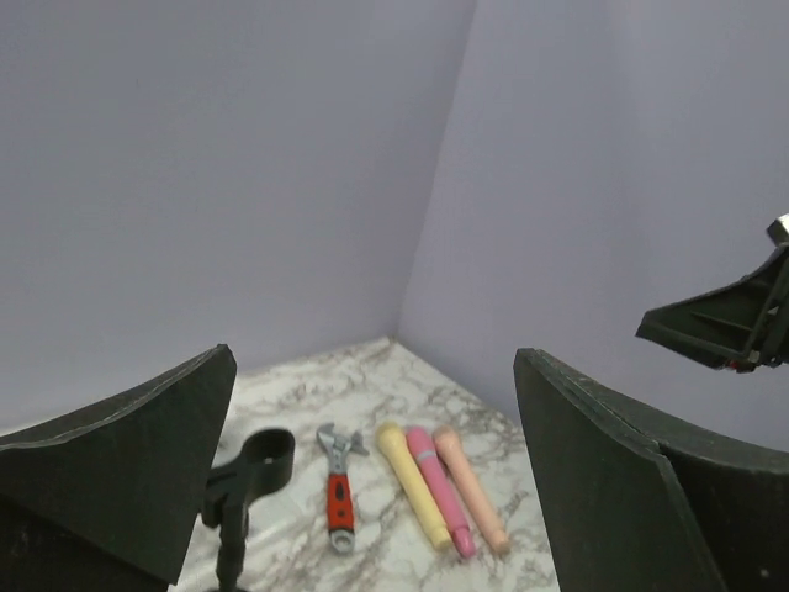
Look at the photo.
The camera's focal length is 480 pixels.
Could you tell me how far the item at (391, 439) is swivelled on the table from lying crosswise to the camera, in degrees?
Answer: 64°
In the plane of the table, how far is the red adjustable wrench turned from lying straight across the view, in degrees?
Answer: 77°
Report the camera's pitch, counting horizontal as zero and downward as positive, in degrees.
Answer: 21°
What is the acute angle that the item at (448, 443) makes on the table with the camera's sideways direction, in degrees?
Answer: 69°
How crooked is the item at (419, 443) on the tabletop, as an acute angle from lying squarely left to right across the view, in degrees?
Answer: 70°
